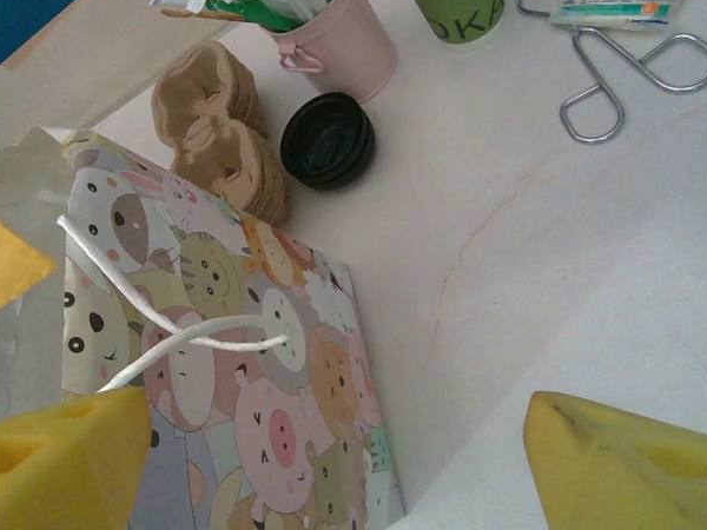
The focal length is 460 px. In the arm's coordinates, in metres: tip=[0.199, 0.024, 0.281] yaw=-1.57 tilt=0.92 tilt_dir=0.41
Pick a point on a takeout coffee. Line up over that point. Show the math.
Takeout coffee: pixel (456, 5)
Spot straight below the gripper: (518, 417)
Gap right in the image ≈ 0.000 m
Gap up in the image ≈ 0.314 m
Image right, in the arm's axes = (cos(yaw), sin(yaw)) = (cos(-1.57), sin(-1.57)) = (0.001, -1.000)
Image up, in the arm's axes = (-sin(yaw), cos(yaw)) = (1.000, 0.001)
Move = gap right × image right + gap up × image up = 0.000 × (0.001, -1.000) + 0.314 × (1.000, 0.001) = (0.314, 0.000) m
Target = tip + move = (0.199, 0.024) + (0.314, 0.000) = (0.513, 0.024) m
Length of the move = √(0.314² + 0.000²) = 0.314 m
Already lined up (within 0.02 m)? 0.314 ≥ 0.02, so no
